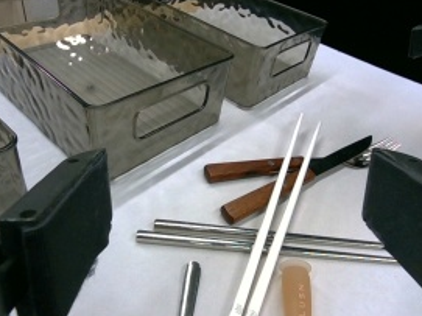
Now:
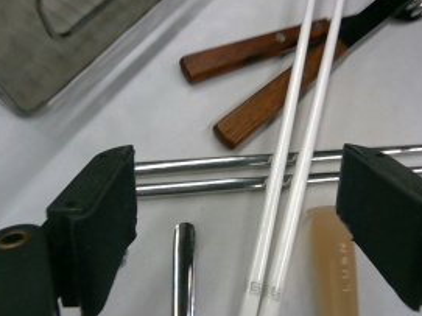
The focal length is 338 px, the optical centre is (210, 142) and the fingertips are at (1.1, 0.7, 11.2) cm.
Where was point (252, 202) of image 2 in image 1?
[242, 258]
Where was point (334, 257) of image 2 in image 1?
[295, 294]
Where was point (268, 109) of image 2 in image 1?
[259, 202]
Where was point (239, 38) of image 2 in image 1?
[243, 160]
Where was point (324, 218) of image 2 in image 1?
[290, 273]
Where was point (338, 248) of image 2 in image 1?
[298, 287]
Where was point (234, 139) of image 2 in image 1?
[234, 215]
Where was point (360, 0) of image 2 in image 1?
[327, 151]
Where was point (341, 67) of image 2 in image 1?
[312, 187]
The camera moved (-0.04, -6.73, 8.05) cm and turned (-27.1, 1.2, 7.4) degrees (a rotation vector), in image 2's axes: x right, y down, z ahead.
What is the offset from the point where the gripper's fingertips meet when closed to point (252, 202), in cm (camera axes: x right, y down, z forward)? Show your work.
Match in image 1: (242, 258)
Lens distortion: small
Without the rotation = (242, 258) rotated by (27.1, -1.2, -7.4) degrees = (237, 90)
Disparity in y = 90 − 202 = -112 px
Pixels from centre = 90 − 142 = -52 px
Depth = (focal length × move down − pixels from centre × move ahead) / disparity = (338 × (-6.73) − (-52) × 8.05) / (-112) = (-2274.74 − (-418.6)) / (-112) = -1856.14 / (-112) = 16.6 cm
Right of the camera = (x − centre x) × depth / focal length = (252 − 210) × 16.6 / 338 = 2.1 cm
Down from the camera = (y − centre y) × depth / focal length = (202 − 142) × 16.6 / 338 = 2.9 cm
Offset = (right, down, depth) − fingertips = (2.1, 2.9, 16.6) − (1.1, 0.7, 11.2) = (1.0, 2.2, 5.4) cm
Between the fingers? no
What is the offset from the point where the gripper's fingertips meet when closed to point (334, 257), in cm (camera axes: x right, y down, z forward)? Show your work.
Match in image 1: (295, 294)
Lens distortion: small
Without the rotation = (295, 294) rotated by (27.1, -1.2, -7.4) degrees = (288, 115)
Disparity in y = 115 − 257 = -142 px
Pixels from centre = 115 − 142 = -27 px
Depth = (focal length × move down − pixels from centre × move ahead) / disparity = (338 × (-6.73) − (-27) × 8.05) / (-142) = (-2274.74 − (-217.35)) / (-142) = -2057.39 / (-142) = 14.5 cm
Right of the camera = (x − centre x) × depth / focal length = (334 − 210) × 14.5 / 338 = 5.3 cm
Down from the camera = (y − centre y) × depth / focal length = (257 − 142) × 14.5 / 338 = 4.9 cm
Offset = (right, down, depth) − fingertips = (5.3, 4.9, 14.5) − (1.1, 0.7, 11.2) = (4.2, 4.2, 3.3) cm
Between the fingers? no
